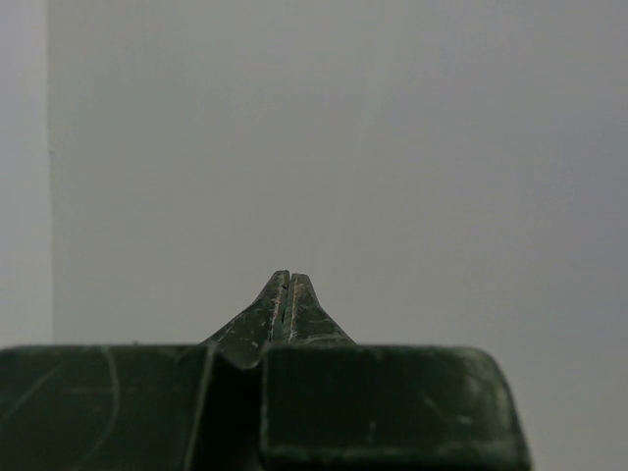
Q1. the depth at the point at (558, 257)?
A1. 42.6 cm

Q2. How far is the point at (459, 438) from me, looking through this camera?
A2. 3.0 cm

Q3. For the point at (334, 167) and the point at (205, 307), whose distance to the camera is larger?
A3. the point at (205, 307)

